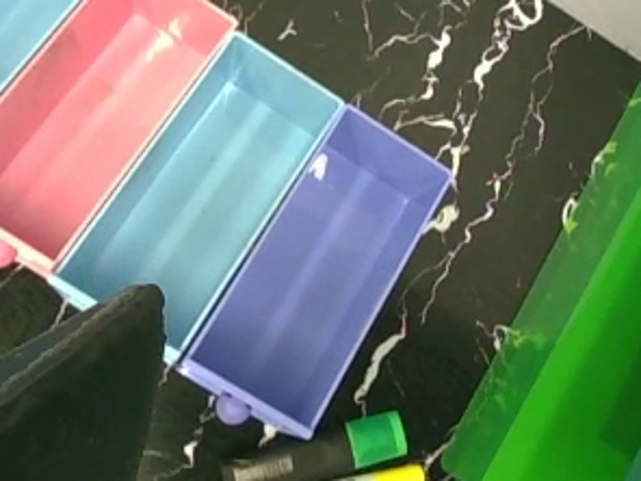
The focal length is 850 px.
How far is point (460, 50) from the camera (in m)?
0.589
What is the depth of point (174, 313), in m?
0.493
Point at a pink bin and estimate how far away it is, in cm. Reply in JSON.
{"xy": [44, 159], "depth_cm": 49.4}
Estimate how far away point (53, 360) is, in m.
0.106
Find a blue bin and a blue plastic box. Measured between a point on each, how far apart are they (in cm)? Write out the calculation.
Blue bin: at (280, 339), depth ≈ 50.5 cm
Blue plastic box: at (189, 213), depth ≈ 51.0 cm
Gap across the image ≈ 9.3 cm
Depth gap = 51.0 - 50.5 = 0.5 cm
Distance = sqrt(gap across the image^2 + depth gap^2) = sqrt(9.3^2 + 0.5^2) = 9.3 cm
